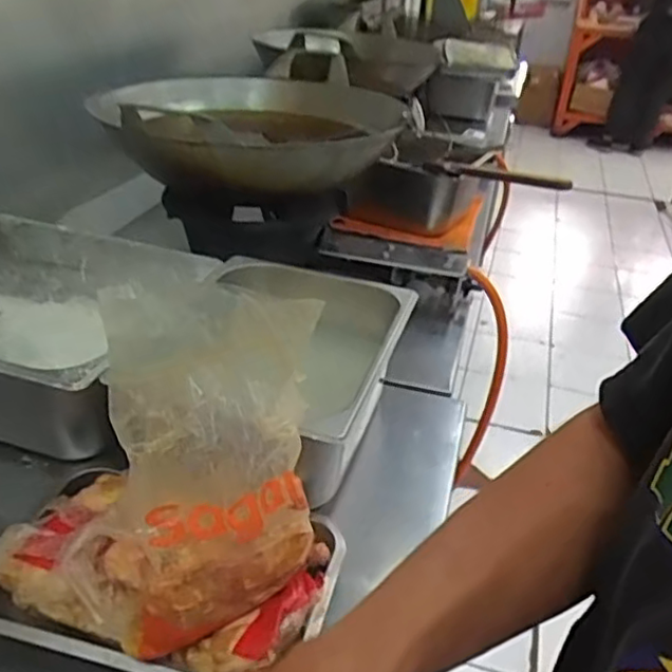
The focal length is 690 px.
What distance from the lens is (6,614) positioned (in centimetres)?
58.8

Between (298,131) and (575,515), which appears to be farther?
(298,131)

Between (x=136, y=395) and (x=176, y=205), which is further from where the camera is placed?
(x=176, y=205)

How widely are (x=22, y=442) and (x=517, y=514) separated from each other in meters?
0.635

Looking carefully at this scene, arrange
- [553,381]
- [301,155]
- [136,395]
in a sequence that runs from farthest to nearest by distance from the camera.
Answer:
[553,381], [301,155], [136,395]

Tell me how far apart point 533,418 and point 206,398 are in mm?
2101

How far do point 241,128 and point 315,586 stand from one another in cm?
98.5

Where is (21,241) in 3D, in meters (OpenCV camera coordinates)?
(-0.485, -0.146, 1.062)

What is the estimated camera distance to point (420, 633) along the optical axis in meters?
0.313

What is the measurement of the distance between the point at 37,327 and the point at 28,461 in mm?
275

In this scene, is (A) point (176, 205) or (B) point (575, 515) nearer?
(B) point (575, 515)

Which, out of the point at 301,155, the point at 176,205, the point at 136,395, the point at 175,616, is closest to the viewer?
the point at 136,395

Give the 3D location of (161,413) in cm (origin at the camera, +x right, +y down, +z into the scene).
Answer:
(-12.5, 5.6, 49.2)

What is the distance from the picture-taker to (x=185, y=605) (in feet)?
1.717

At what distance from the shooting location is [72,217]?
167.2cm

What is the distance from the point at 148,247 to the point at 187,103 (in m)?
0.460

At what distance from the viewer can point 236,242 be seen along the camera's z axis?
3.896ft

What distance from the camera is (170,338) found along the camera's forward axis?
1.615 feet

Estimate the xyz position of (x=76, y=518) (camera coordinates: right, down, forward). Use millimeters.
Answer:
(-243, 171, 645)

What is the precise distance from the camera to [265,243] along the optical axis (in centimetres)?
118.0

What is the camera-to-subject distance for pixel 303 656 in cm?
31.5

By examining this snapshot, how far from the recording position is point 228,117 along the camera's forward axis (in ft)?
4.317

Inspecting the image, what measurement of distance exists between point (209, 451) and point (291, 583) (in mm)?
169
